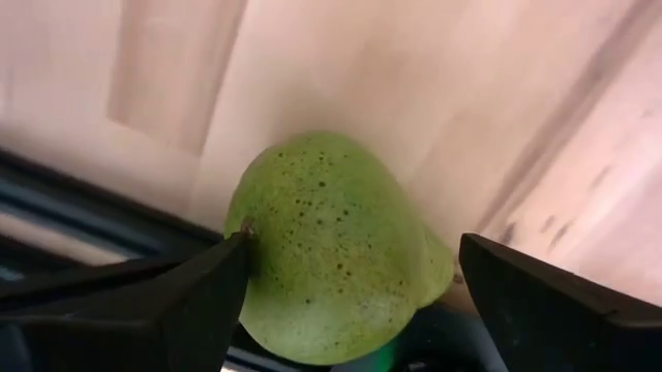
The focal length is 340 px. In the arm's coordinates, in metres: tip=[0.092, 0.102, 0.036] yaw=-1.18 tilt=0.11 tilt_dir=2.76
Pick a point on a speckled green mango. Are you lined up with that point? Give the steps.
Speckled green mango: at (331, 248)
Going straight down, the gripper lands at: (360, 244)
Offset right in the picture: about -0.008 m
Offset up in the picture: about 0.006 m
Picture right, in the arm's axes = (cos(yaw), sin(yaw)) = (cos(-1.18), sin(-1.18)) = (0.381, -0.925)
Picture up, in the arm's axes = (-sin(yaw), cos(yaw)) = (0.925, 0.381)
Move = offset right * picture right + offset up * picture up = -0.008 * (0.381, -0.925) + 0.006 * (0.925, 0.381) = (0.003, 0.010) m
Goal = tip + move = (0.092, 0.102) + (0.003, 0.010) = (0.095, 0.112) m
Distance to move = sqrt(0.003^2 + 0.010^2) = 0.010 m
Lined up (within 0.02 m)? 0.010 < 0.02, so yes
